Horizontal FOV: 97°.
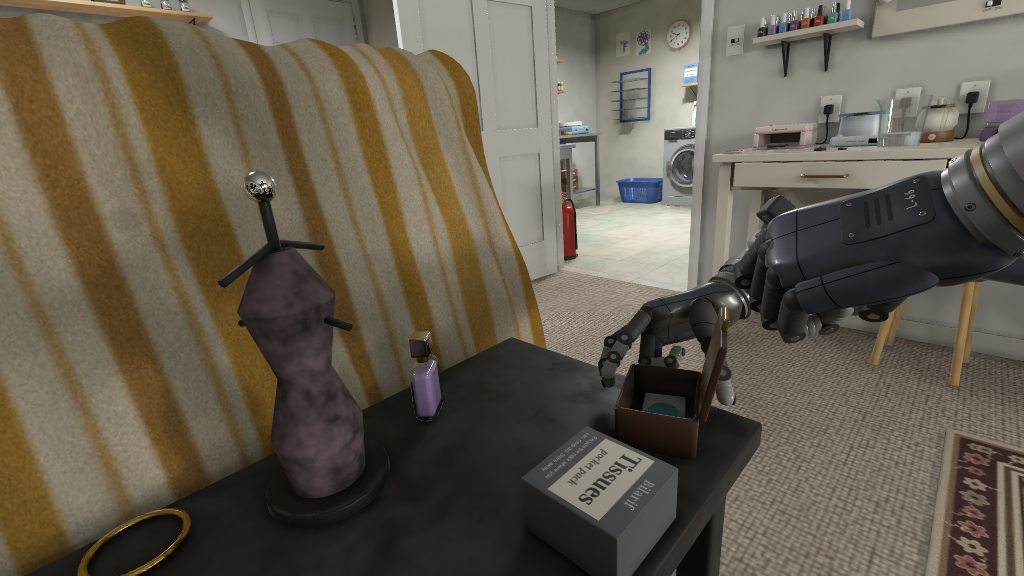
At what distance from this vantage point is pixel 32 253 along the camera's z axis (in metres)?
0.382

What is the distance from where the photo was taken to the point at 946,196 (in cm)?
22.0

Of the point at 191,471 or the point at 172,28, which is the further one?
the point at 172,28

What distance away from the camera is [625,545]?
27.9 cm

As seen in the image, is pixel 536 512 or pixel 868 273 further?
pixel 536 512

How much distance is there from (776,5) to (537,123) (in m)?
1.261

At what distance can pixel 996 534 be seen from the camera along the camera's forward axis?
962mm

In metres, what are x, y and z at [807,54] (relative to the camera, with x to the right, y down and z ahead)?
(1.166, -0.921, 1.794)

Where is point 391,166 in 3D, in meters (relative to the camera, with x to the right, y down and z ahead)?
(-0.160, -0.161, 0.603)

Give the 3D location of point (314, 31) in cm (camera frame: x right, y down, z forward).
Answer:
(-153.1, -198.9, 352.7)

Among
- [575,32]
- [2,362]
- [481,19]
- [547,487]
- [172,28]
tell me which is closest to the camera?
[547,487]

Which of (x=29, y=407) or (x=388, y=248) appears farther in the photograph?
(x=388, y=248)

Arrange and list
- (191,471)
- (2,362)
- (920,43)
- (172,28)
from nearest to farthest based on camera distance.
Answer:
(2,362) < (191,471) < (172,28) < (920,43)

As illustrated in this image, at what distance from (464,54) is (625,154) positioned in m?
4.198

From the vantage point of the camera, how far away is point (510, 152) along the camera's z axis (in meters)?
2.590

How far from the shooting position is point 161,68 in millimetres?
460

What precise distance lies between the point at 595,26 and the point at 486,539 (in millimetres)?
6681

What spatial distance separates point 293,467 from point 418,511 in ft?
0.337

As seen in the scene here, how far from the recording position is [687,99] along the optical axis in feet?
17.464

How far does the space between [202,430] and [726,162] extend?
5.785ft

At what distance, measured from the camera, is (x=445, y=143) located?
684 millimetres

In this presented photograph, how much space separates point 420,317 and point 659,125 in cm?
574.9

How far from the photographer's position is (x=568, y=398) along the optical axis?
0.498m
